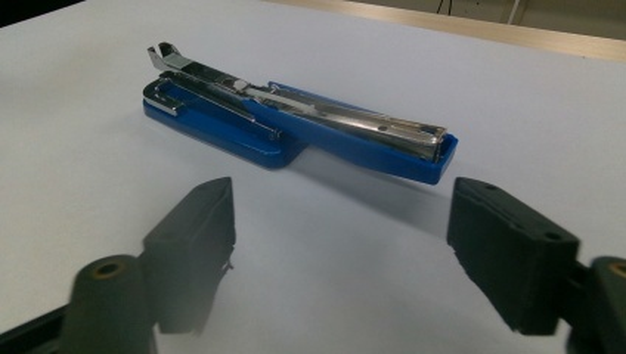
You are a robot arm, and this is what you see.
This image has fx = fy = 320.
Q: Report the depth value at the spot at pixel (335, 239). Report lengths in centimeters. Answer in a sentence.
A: It's roughly 15.0 centimeters from the lens.
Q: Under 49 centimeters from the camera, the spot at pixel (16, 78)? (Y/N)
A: Y
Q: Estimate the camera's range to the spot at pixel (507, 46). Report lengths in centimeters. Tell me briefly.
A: Somewhere near 27.2 centimeters.
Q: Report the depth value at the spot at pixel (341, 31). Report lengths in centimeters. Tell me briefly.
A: Looks like 31.5 centimeters.
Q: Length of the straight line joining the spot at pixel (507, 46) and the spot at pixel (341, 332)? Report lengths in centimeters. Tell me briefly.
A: Somewhere around 27.5 centimeters.
